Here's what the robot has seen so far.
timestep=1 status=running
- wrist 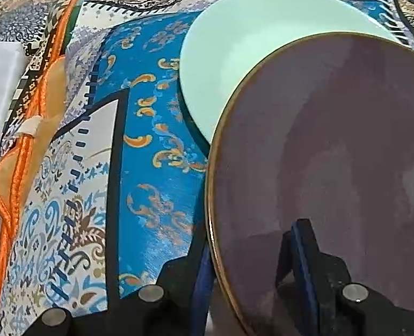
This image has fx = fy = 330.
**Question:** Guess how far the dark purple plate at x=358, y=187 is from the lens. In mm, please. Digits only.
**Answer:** 137

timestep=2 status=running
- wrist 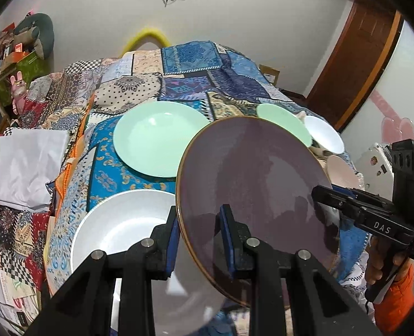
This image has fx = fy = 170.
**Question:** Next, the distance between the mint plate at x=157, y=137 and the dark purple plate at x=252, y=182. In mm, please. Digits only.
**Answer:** 208

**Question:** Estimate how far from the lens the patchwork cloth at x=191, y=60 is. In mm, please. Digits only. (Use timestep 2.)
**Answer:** 640

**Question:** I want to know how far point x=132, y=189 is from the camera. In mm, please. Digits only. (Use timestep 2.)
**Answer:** 229

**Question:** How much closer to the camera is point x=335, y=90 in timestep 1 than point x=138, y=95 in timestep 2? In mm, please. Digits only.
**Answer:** 336

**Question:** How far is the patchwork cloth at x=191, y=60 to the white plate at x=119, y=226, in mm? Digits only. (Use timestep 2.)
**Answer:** 712

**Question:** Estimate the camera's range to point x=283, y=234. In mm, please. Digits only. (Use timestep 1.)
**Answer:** 121

